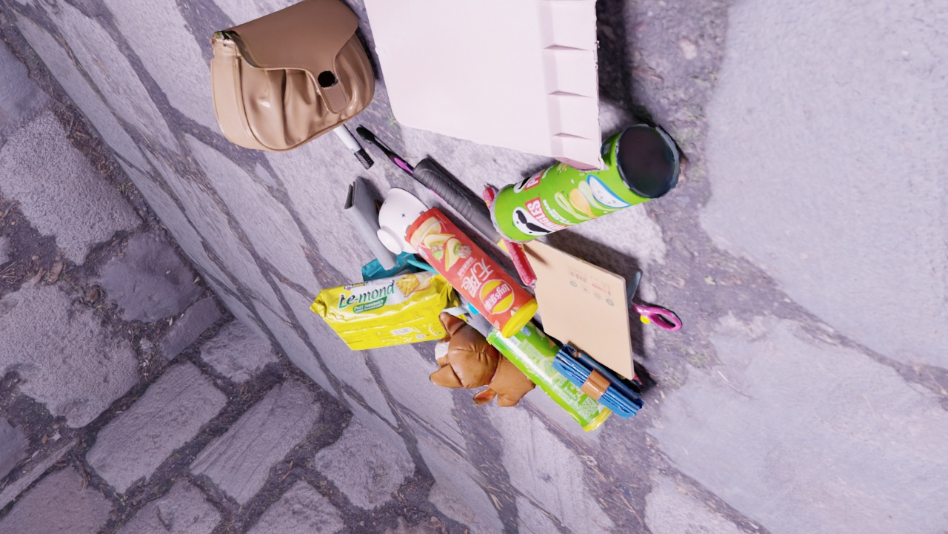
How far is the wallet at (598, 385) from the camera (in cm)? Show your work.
Opposite edges: (556, 353), (637, 410)
True span ~ 13.9 cm
Span in pixels = sqrt((637 - 556)**2 + (410 - 353)**2) = 99 px
Focal length ~ 680 px
Depth = focal length * true span / span in pixels = 680 * 13.9 / 99 = 95.5 cm
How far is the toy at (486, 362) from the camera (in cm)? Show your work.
Opposite edges: (442, 324), (535, 387)
True span ~ 18.5 cm
Span in pixels = sqrt((535 - 442)**2 + (387 - 324)**2) = 112 px
Depth = focal length * true span / span in pixels = 680 * 18.5 / 112 = 112.3 cm
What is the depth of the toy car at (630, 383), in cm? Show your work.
Opposite edges: (579, 349), (641, 392)
True span ~ 10.5 cm
Span in pixels = sqrt((641 - 579)**2 + (392 - 349)**2) = 75 px
Depth = focal length * true span / span in pixels = 680 * 10.5 / 75 = 95.2 cm
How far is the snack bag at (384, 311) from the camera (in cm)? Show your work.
Opposite edges: (312, 311), (455, 291)
True span ~ 25.3 cm
Span in pixels = sqrt((455 - 312)**2 + (311 - 291)**2) = 144 px
Depth = focal length * true span / span in pixels = 680 * 25.3 / 144 = 119.5 cm
